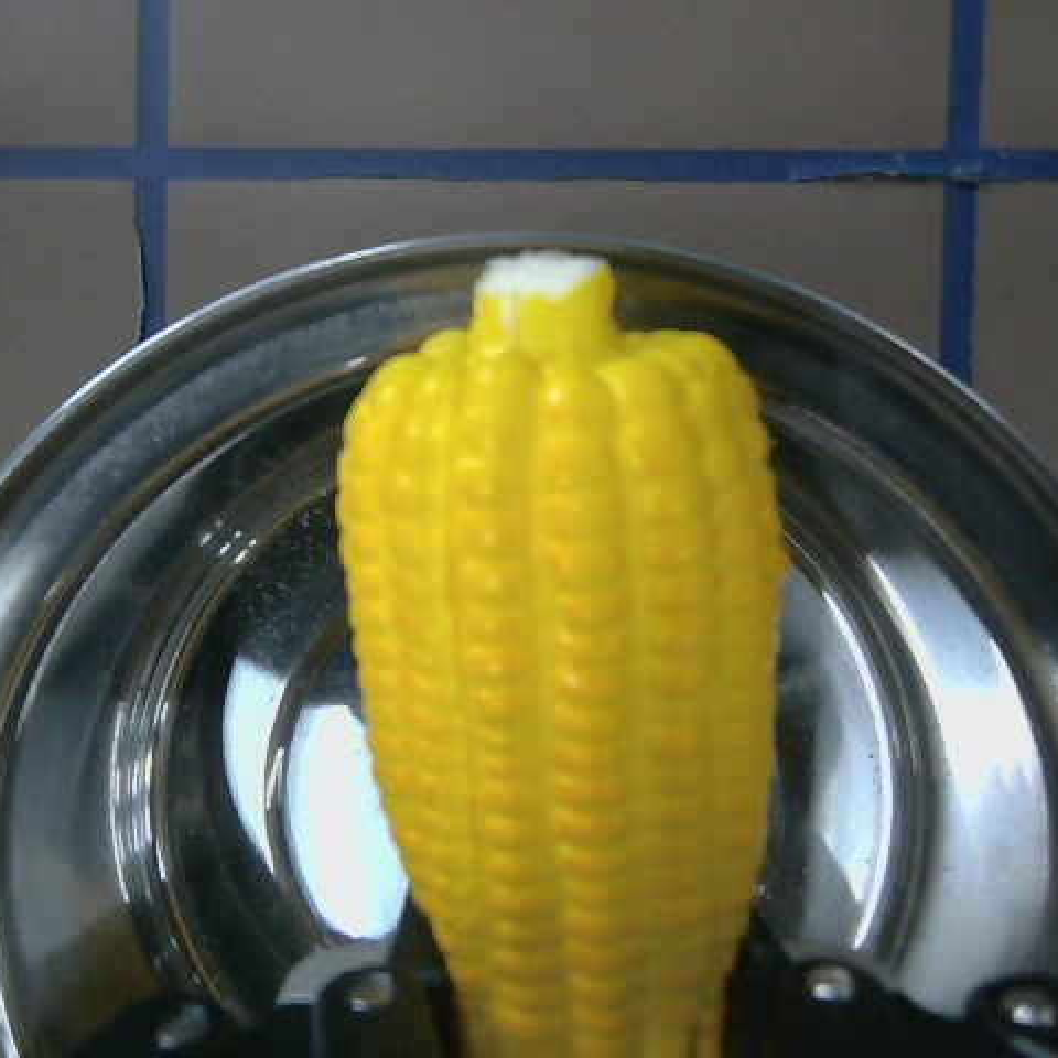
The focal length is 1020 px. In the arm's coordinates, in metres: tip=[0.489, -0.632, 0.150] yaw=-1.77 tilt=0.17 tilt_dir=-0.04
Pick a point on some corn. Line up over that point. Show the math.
Corn: pixel (565, 563)
Spot straight below the gripper: (565, 900)
Offset right in the picture ≈ 0.000 m
Offset up in the picture ≈ 0.051 m
Picture right, in the arm's axes = (cos(yaw), sin(yaw)) = (cos(-1.77), sin(-1.77)) = (-0.198, -0.980)
Picture up, in the arm's axes = (-sin(yaw), cos(yaw)) = (0.980, -0.198)
Move = offset right × picture right + offset up × picture up = 0.000 × (-0.198, -0.980) + 0.051 × (0.980, -0.198) = (0.050, -0.010) m
New position = tip + move = (0.489, -0.632) + (0.050, -0.010) = (0.539, -0.642) m
Length of the move = √(0.050² + (-0.010)²) = 0.051 m
Lined up before the move (within 0.02 m)? 0.051 ≥ 0.02, so no
